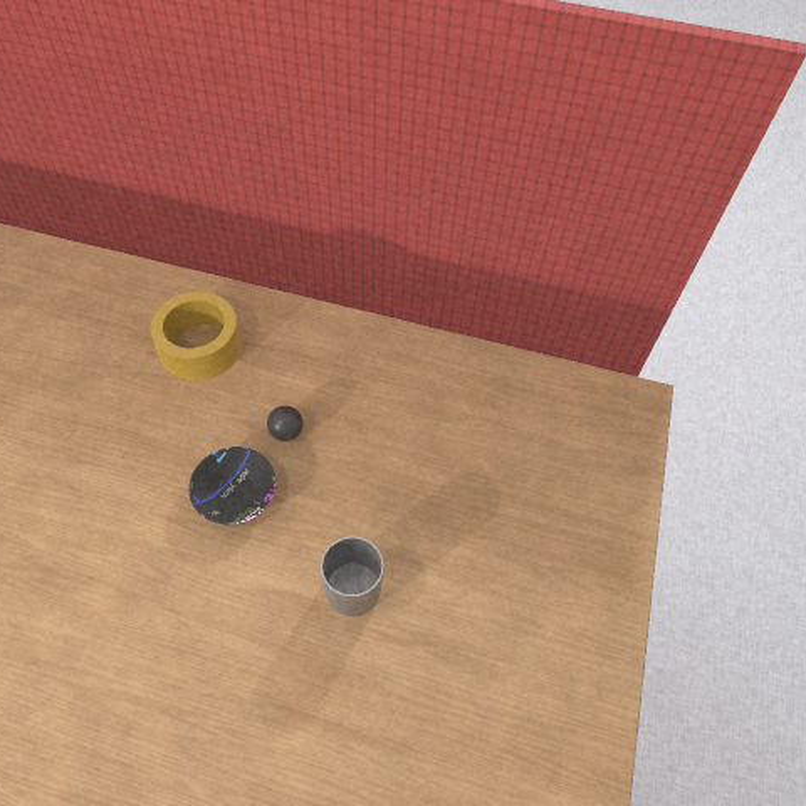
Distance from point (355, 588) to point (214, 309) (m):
0.400
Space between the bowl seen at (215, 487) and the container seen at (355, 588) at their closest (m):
0.097
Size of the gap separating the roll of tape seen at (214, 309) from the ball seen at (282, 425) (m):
0.101
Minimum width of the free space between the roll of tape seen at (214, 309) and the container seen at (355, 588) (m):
0.296
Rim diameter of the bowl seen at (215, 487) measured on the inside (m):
0.093
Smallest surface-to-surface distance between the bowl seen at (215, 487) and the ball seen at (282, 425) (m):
0.028
